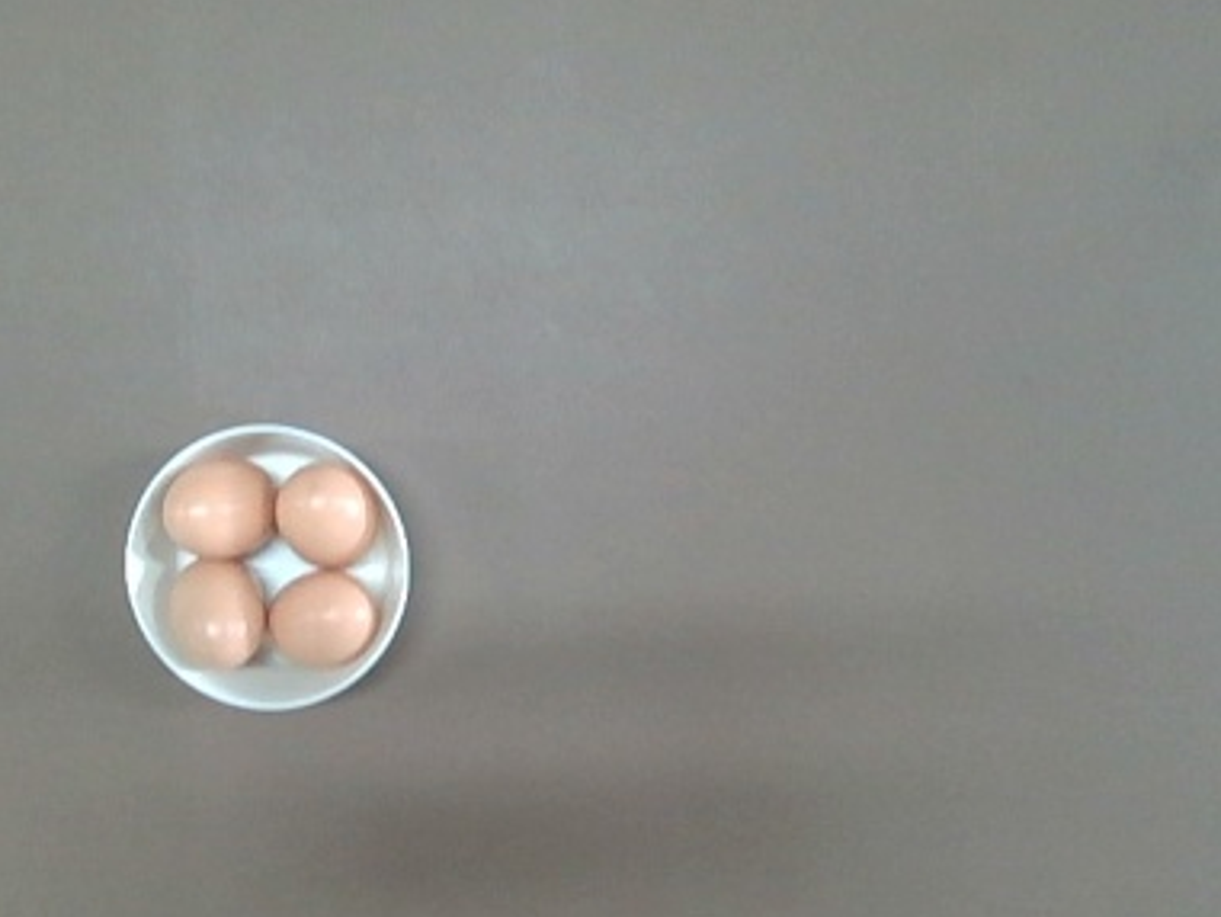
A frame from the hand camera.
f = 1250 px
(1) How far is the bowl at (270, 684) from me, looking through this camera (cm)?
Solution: approximately 54 centimeters
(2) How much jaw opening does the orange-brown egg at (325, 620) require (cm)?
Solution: approximately 5 centimeters
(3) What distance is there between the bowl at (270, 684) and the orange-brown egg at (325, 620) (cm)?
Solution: approximately 4 centimeters
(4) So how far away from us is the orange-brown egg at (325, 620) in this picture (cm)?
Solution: approximately 52 centimeters
